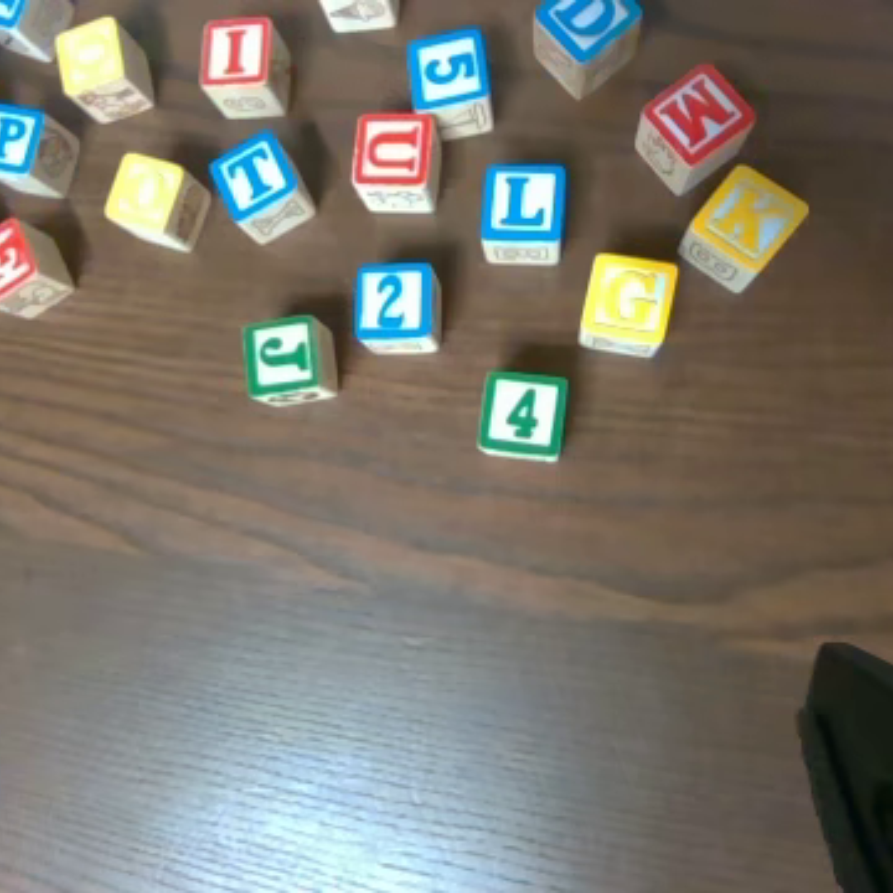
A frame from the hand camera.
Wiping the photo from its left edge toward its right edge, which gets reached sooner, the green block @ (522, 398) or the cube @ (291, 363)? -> The cube.
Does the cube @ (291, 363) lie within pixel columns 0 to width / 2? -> Yes.
